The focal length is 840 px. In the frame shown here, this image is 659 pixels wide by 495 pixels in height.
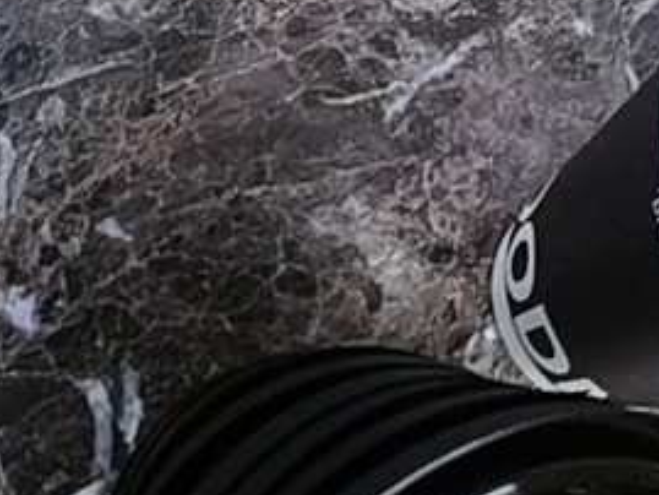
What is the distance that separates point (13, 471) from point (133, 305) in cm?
5.0

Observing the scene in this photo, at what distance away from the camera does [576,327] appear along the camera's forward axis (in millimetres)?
184

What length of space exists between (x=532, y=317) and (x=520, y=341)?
11mm

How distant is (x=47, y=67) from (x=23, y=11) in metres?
0.020

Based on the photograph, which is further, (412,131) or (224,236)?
(412,131)

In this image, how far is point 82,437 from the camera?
0.187 m

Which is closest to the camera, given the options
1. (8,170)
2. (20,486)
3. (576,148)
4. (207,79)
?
(20,486)

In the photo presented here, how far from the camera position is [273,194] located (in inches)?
8.63

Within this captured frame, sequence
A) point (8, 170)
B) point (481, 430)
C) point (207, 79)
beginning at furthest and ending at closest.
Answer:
point (207, 79)
point (8, 170)
point (481, 430)

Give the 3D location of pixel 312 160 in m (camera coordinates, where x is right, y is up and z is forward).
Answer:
(-0.004, 0.023, 0.225)

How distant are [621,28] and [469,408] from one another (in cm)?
21.7

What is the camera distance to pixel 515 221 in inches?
9.35

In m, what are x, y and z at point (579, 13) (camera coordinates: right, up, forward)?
(0.086, 0.078, 0.270)

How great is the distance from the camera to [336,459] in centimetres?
9.6

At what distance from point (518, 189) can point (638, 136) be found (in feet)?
0.285

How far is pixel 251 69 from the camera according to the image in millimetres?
228

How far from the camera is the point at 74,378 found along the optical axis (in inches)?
7.52

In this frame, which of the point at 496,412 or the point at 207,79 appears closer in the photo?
the point at 496,412

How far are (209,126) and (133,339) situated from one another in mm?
61

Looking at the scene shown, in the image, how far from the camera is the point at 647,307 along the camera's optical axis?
0.155 m

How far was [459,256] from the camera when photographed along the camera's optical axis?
0.752 feet

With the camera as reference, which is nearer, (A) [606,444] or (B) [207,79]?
(A) [606,444]

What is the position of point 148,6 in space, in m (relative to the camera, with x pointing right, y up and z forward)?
(-0.050, 0.068, 0.226)
